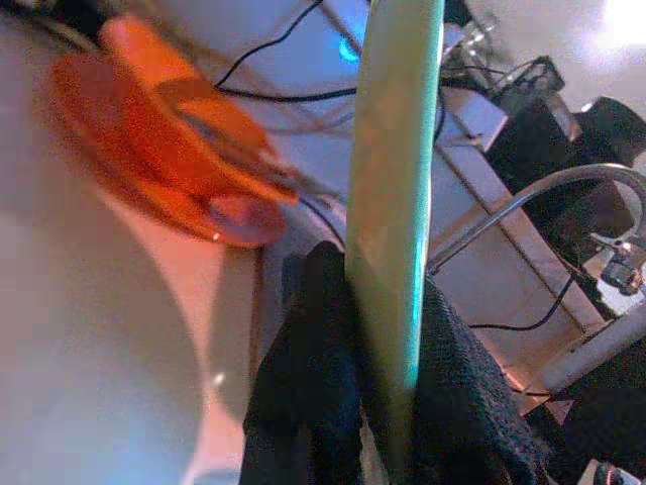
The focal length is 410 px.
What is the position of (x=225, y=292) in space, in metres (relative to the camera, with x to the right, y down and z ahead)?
(-0.071, 0.032, 0.289)

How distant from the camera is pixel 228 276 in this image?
30.7 centimetres

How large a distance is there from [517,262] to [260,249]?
473 mm

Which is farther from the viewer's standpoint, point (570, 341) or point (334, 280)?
point (570, 341)

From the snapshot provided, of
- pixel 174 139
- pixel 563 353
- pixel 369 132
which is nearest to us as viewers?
pixel 369 132

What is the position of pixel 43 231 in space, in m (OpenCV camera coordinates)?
(-0.139, -0.008, 0.199)

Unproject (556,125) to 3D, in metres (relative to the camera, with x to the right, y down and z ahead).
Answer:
(0.375, -0.197, 0.651)

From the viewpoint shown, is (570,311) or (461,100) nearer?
(461,100)

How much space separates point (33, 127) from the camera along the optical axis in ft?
0.779

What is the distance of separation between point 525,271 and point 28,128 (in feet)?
2.241

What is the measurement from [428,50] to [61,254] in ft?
0.664

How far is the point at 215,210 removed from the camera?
350 mm

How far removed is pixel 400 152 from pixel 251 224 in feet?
1.076

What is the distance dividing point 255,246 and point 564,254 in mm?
548

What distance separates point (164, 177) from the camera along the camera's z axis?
0.296m

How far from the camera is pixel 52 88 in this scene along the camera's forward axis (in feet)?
0.865

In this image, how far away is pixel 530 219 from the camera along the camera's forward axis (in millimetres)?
604

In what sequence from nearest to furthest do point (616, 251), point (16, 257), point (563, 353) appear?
point (16, 257) → point (616, 251) → point (563, 353)

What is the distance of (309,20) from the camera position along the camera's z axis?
460mm

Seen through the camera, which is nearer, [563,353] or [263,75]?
[263,75]

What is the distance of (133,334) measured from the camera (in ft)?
0.655

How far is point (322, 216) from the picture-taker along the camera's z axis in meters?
0.585
